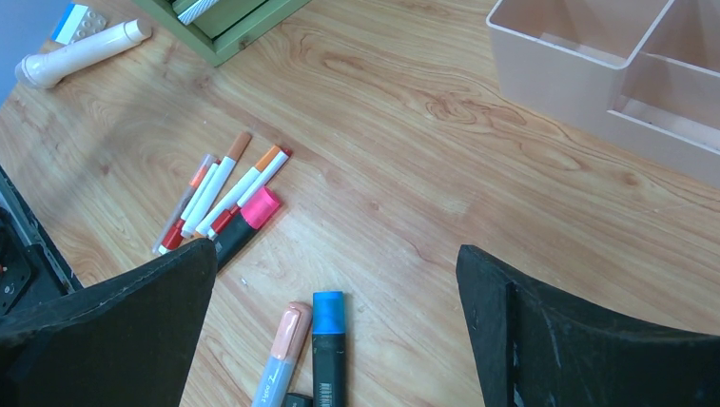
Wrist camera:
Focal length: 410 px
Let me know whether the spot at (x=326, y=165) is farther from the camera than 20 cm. yes
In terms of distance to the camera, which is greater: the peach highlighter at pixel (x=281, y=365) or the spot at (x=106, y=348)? the peach highlighter at pixel (x=281, y=365)
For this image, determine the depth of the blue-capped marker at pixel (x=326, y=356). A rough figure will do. 31 cm
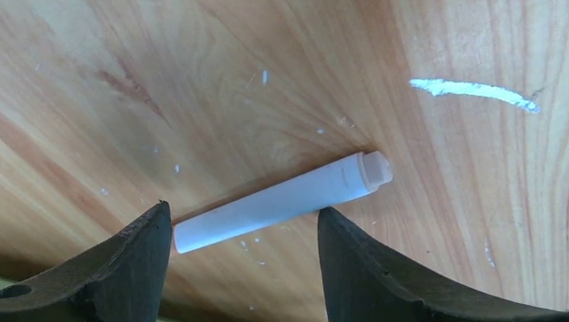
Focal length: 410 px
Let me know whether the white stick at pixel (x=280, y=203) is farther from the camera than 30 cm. no
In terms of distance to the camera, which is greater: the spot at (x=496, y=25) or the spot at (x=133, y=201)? the spot at (x=133, y=201)
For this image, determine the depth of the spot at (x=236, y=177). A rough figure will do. 15 cm
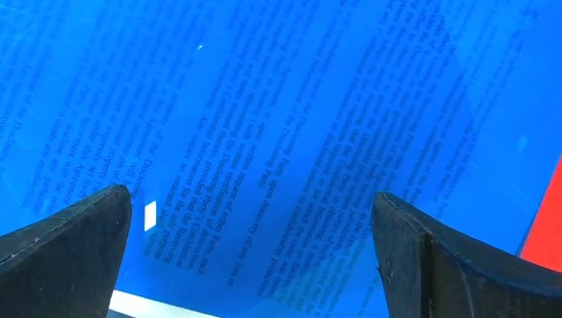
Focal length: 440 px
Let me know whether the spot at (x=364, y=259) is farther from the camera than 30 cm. no
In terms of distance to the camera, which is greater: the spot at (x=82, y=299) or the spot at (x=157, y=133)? the spot at (x=157, y=133)
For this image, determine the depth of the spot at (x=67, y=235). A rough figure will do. 10 cm
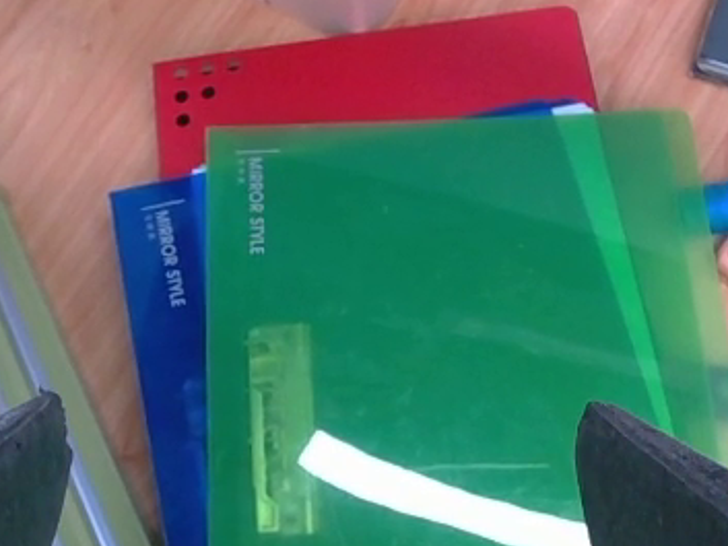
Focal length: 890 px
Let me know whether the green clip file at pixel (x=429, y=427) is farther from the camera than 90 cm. no
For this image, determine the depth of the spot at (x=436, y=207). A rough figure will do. 45 cm
